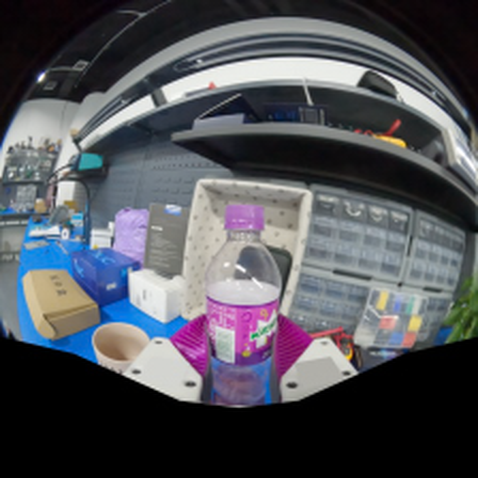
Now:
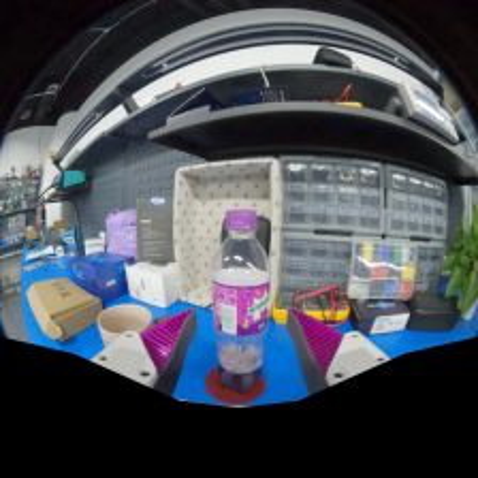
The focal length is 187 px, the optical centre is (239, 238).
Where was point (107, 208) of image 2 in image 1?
[121, 199]
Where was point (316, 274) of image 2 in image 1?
[326, 313]
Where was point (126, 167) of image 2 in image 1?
[146, 162]
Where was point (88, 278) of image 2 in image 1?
[88, 277]
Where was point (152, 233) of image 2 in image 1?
[162, 242]
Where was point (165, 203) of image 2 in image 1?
[180, 213]
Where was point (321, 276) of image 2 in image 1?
[330, 316]
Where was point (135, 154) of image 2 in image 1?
[157, 150]
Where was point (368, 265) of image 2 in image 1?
[379, 314]
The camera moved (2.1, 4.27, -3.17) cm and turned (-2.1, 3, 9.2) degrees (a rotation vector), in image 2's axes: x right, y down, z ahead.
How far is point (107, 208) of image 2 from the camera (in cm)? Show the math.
Match in image 1: (121, 199)
Lens distortion: too large to triangulate
Depth ≈ 97.2 cm
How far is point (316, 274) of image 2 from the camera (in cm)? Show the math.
Match in image 1: (326, 313)
Lens distortion: too large to triangulate
Depth ≈ 43.4 cm
